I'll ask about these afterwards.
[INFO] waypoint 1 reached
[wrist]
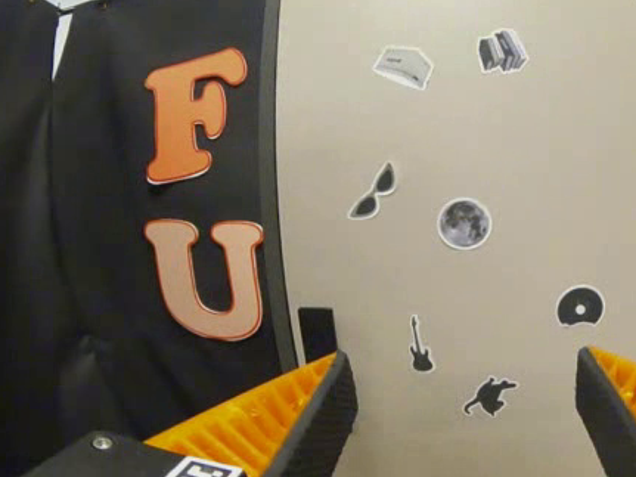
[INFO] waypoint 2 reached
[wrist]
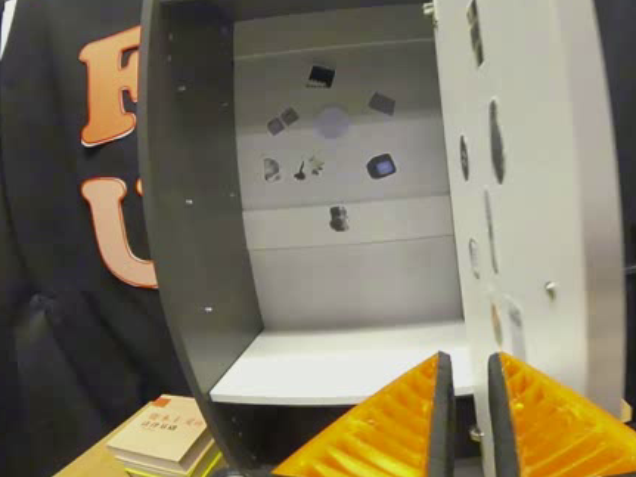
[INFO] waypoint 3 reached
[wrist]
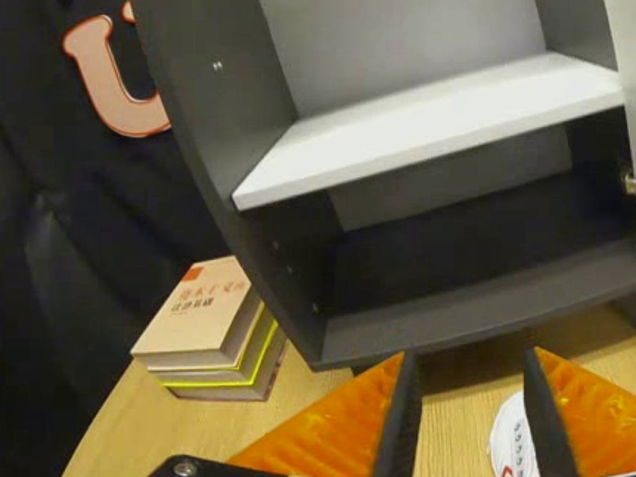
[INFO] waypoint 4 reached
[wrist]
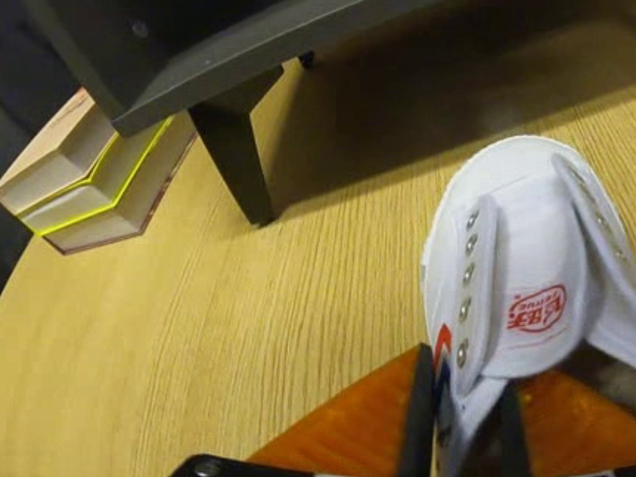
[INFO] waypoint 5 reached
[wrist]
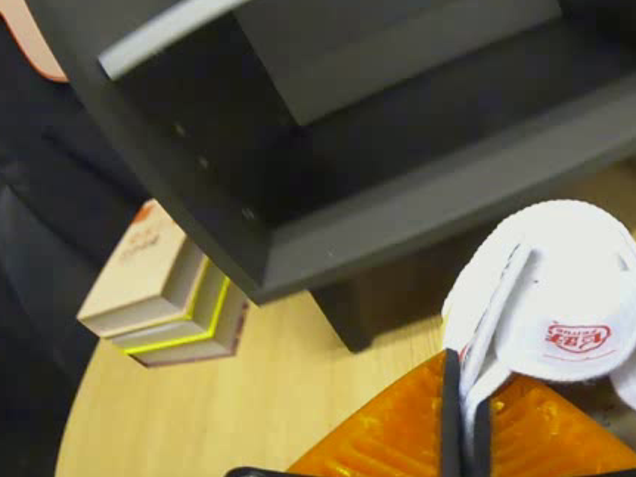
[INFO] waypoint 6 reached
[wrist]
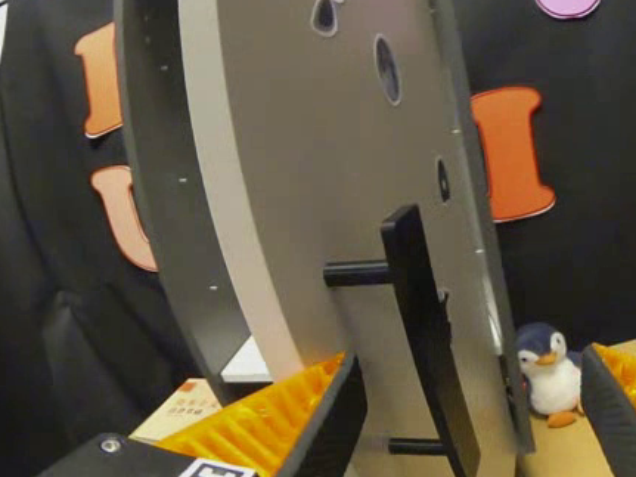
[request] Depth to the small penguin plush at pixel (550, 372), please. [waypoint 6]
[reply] 66.4 centimeters
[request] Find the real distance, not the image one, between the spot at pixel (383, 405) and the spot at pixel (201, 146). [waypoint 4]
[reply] 36.7 centimeters
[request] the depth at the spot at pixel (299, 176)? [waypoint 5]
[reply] 40.6 centimeters
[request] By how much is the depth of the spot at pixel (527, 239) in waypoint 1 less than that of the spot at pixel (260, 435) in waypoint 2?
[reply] 32.0 centimeters
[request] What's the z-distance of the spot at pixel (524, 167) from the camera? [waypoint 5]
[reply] 26.2 centimeters
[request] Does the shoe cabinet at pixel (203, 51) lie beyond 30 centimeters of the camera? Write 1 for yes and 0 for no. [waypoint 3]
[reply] 1
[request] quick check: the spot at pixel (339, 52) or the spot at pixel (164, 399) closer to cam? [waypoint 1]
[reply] The spot at pixel (339, 52)
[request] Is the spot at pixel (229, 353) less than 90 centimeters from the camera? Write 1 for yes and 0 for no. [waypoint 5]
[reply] 1
